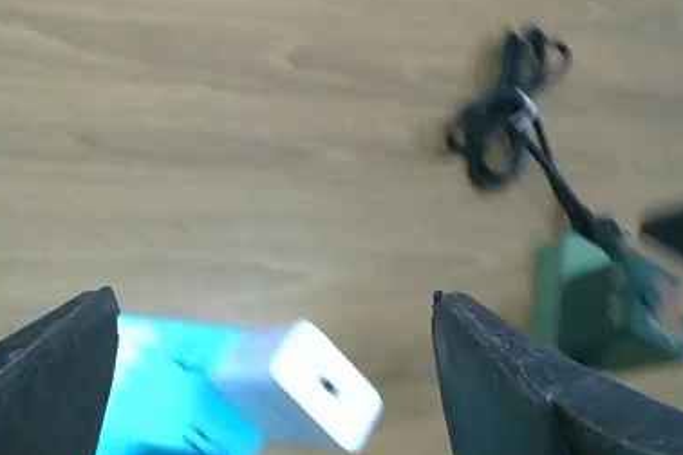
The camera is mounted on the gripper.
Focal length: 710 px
If one person said the green power strip is left of the white charger and another said the white charger is left of the green power strip, which claim would be right, the first claim or the second claim? Return JSON.
Answer:
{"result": "the second claim"}
Answer true or false: the white charger is to the left of the green power strip. Return JSON.
Answer:
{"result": "true"}
